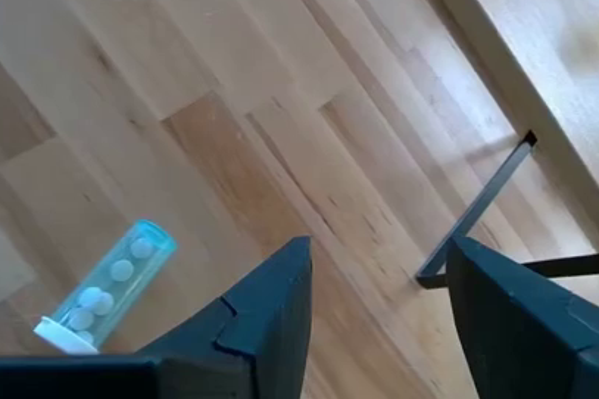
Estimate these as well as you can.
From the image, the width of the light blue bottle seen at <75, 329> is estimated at 2.3 cm.
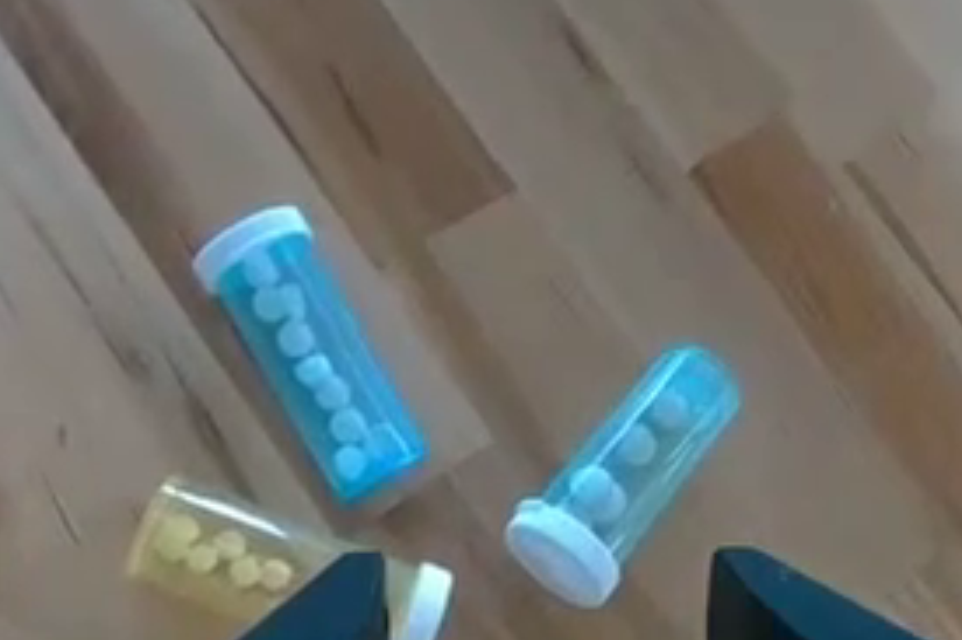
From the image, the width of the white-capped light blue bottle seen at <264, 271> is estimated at 2.4 cm.
